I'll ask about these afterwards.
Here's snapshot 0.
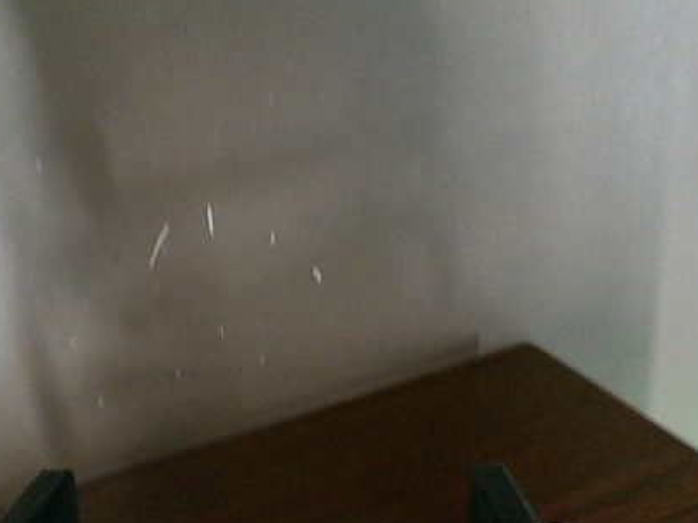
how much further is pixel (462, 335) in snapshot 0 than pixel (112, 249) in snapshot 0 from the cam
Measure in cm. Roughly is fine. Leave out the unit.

8

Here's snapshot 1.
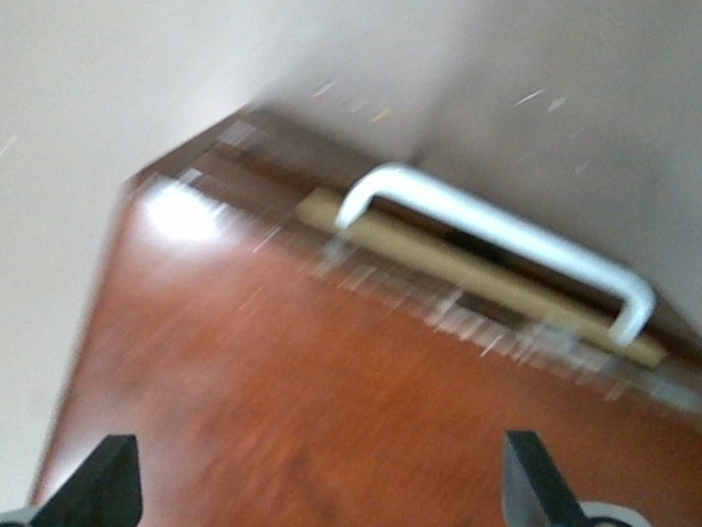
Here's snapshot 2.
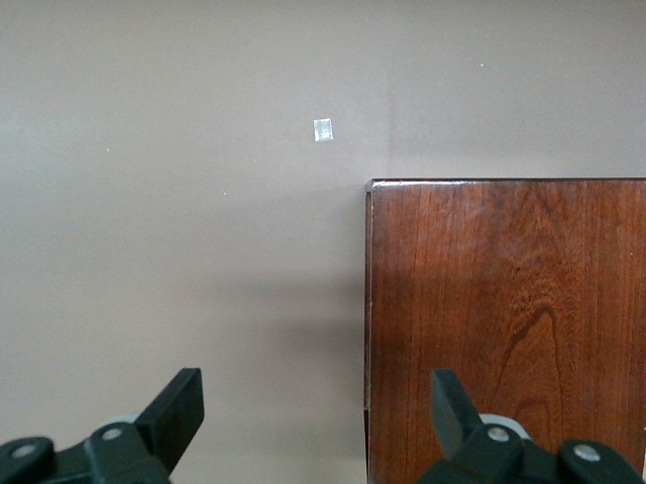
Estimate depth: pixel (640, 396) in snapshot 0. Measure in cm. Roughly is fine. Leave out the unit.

37

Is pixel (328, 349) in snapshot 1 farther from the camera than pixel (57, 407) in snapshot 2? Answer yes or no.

No

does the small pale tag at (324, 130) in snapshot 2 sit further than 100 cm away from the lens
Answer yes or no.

No

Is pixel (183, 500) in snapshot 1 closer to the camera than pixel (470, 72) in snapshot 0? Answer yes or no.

No

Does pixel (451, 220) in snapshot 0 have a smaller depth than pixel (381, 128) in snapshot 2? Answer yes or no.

Yes

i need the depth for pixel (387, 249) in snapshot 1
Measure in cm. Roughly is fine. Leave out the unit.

29

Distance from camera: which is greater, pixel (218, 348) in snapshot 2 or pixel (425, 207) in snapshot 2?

pixel (218, 348) in snapshot 2

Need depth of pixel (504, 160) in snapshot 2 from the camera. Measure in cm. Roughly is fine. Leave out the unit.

53

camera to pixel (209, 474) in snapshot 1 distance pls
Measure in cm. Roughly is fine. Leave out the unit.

31

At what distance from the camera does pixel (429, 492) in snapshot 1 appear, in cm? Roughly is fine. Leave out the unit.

30

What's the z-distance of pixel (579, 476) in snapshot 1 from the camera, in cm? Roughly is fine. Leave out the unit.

30

